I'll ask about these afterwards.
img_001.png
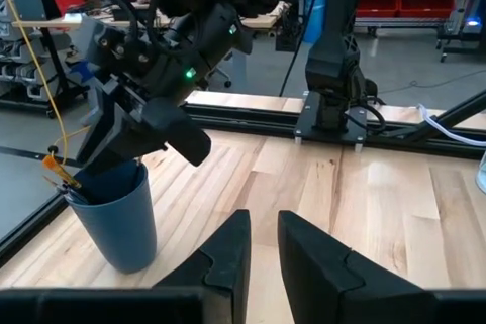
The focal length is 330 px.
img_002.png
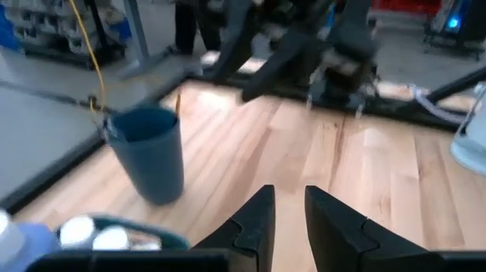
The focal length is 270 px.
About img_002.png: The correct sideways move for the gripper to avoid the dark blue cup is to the right.
